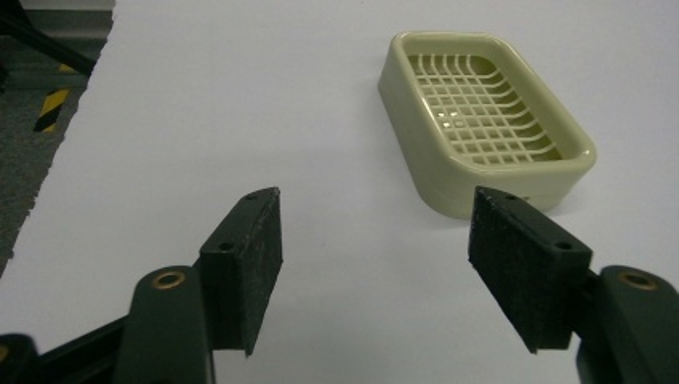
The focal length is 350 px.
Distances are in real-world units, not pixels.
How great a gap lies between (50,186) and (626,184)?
1.041 ft

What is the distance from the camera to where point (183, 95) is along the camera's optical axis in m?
0.215

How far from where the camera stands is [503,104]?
8.52 inches

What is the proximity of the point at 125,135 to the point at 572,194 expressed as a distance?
25.6 centimetres

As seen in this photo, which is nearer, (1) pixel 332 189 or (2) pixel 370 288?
(2) pixel 370 288

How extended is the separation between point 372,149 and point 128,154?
13.3 centimetres

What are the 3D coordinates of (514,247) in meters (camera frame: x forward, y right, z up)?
(0.081, 0.041, -0.013)

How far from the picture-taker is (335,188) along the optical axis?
0.185 m

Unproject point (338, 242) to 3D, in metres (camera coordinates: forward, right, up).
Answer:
(0.166, -0.001, -0.024)

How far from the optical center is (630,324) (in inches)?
2.12

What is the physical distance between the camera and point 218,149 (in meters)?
0.192

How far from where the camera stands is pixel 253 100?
218 mm

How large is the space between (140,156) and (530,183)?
202 millimetres

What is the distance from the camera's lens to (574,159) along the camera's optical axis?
0.570 ft

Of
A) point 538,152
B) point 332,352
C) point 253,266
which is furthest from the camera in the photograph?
point 538,152

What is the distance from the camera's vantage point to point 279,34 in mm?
267

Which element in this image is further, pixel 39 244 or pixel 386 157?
pixel 386 157

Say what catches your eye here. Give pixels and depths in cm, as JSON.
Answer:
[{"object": "cream soap dish", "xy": [482, 112], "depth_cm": 21.3}]
